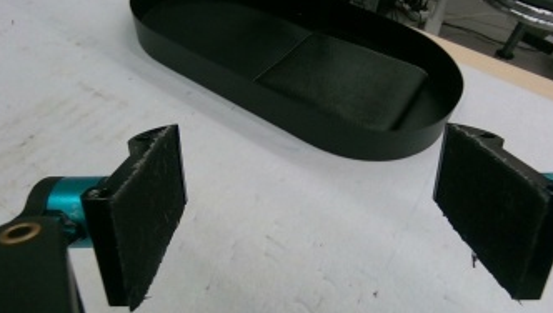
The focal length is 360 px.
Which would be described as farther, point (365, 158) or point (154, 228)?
point (365, 158)

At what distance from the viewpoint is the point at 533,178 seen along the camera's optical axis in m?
0.077

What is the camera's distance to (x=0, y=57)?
29.4 centimetres

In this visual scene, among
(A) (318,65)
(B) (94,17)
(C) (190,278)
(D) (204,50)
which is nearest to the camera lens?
(C) (190,278)

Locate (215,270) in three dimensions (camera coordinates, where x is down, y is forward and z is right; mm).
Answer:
(60, 190, -32)

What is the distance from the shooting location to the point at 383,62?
11.87 inches

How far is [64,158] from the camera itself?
23.1cm

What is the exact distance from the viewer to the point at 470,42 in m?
1.692

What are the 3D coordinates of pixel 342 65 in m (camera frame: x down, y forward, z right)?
(-0.075, 0.299, 0.054)

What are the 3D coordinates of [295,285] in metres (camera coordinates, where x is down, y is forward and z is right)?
(0.068, 0.188, 0.010)

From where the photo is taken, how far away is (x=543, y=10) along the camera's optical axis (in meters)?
0.796

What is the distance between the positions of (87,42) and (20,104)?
0.087m

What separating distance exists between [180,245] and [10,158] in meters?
0.127

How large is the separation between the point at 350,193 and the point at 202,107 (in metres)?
0.127

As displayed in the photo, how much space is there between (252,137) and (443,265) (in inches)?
5.76

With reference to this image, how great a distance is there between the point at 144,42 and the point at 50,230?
27.2 cm

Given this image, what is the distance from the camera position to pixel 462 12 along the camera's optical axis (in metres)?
1.895

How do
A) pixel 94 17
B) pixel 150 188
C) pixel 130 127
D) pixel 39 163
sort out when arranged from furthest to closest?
pixel 94 17
pixel 130 127
pixel 39 163
pixel 150 188

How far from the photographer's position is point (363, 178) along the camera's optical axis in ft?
0.789

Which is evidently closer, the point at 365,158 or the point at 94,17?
the point at 365,158

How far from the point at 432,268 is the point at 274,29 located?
26.2cm

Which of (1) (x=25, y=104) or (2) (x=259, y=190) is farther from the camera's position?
(1) (x=25, y=104)

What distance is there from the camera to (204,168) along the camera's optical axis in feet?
0.770
